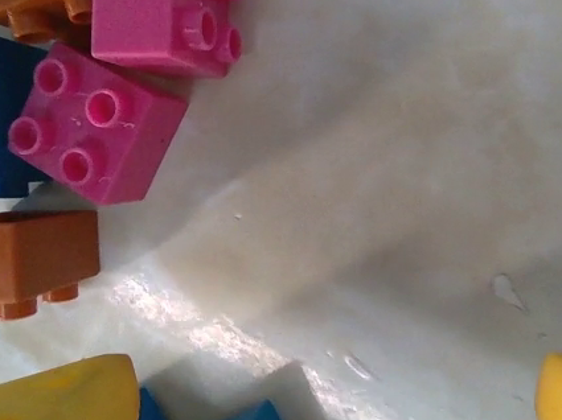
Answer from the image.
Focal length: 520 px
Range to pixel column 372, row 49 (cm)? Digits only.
13.1
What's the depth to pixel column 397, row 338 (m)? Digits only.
0.136
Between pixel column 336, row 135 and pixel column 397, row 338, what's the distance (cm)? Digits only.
5.6
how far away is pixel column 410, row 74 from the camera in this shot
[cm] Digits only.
12.9
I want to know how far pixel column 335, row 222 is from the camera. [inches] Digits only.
5.4
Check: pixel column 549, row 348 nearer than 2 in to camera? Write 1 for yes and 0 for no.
0
